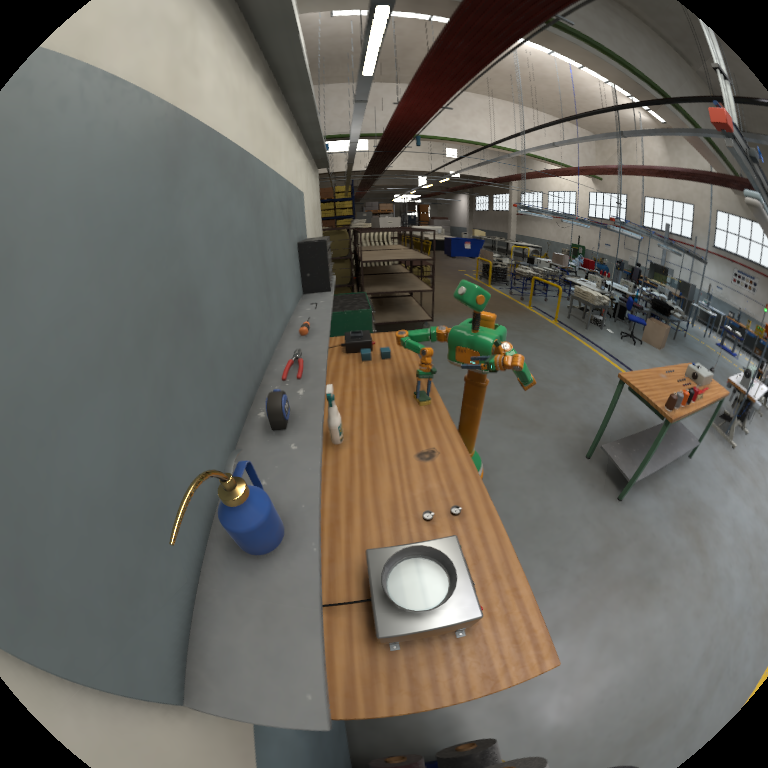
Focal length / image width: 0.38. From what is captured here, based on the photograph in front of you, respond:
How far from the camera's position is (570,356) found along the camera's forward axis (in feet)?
12.47

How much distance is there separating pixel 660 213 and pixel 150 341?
52.469 feet

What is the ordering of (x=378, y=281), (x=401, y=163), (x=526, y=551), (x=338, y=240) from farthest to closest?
1. (x=401, y=163)
2. (x=378, y=281)
3. (x=338, y=240)
4. (x=526, y=551)

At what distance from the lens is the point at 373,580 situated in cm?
62.0

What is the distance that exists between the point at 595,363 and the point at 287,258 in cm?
439.1

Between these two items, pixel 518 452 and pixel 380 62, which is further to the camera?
pixel 380 62

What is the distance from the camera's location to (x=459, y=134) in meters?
8.96

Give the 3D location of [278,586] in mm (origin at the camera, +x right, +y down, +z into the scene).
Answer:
(-136, 260, 294)

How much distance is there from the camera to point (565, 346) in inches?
161.72

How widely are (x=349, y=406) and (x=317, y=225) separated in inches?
91.31

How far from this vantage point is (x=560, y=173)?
331.14 inches

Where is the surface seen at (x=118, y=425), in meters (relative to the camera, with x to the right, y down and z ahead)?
(-0.275, 0.043, 0.210)

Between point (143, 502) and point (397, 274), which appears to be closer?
point (143, 502)

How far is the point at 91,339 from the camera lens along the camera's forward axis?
0.17m

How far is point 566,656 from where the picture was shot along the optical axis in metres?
0.85

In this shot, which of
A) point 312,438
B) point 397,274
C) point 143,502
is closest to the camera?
point 143,502

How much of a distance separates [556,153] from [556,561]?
1661.8 cm

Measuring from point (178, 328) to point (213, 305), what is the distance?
13.8 centimetres

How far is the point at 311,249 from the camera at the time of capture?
4.634ft

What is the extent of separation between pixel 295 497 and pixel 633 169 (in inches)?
443.08

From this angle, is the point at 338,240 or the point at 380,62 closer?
the point at 338,240

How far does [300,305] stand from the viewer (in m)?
1.34

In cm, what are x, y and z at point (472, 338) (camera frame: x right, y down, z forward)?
(44.3, -22.8, 140.1)
